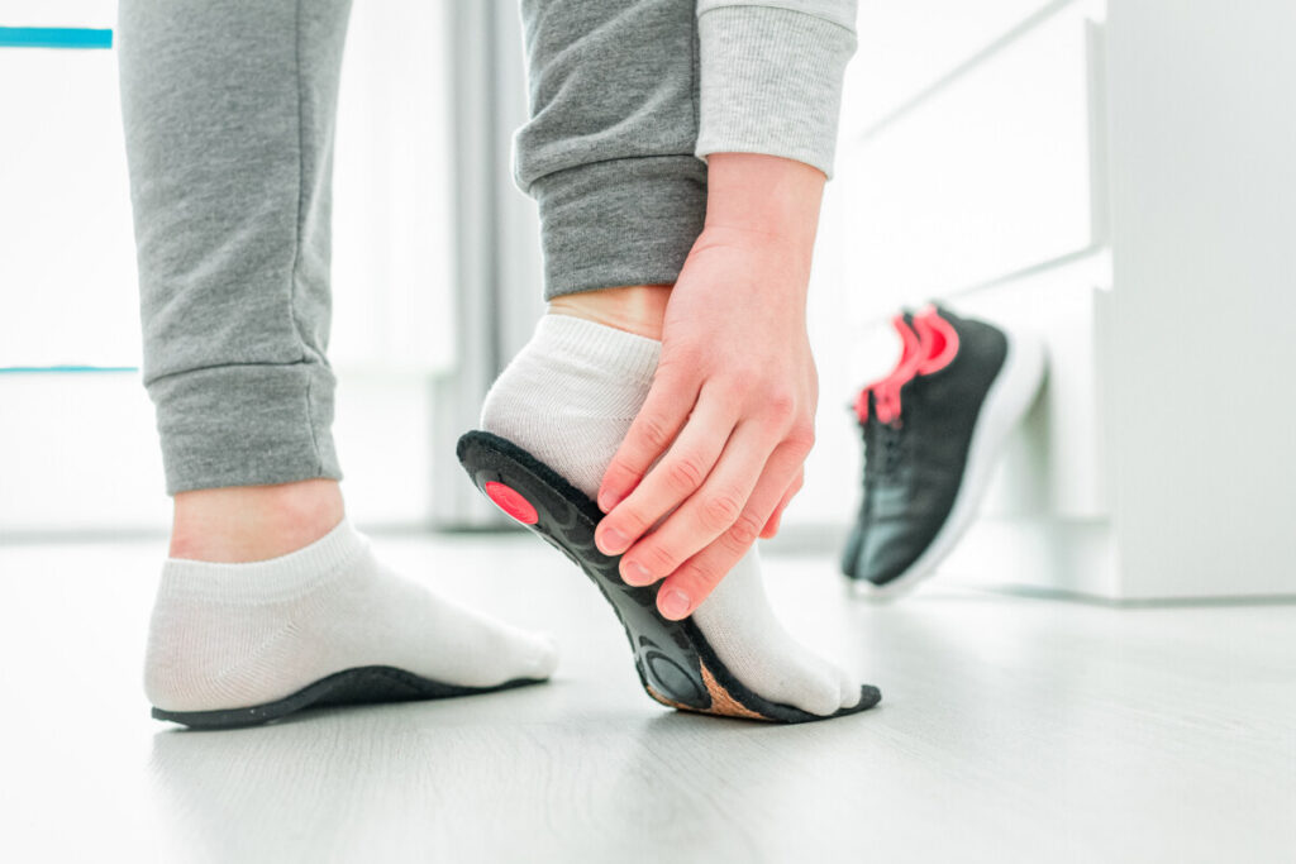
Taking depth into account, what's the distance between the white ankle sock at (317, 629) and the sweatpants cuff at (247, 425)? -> 110 mm.
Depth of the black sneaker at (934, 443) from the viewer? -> 1451 mm.
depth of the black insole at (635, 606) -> 798 mm.
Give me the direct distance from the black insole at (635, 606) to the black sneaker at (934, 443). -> 700 mm.
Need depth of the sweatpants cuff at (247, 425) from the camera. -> 847 mm.
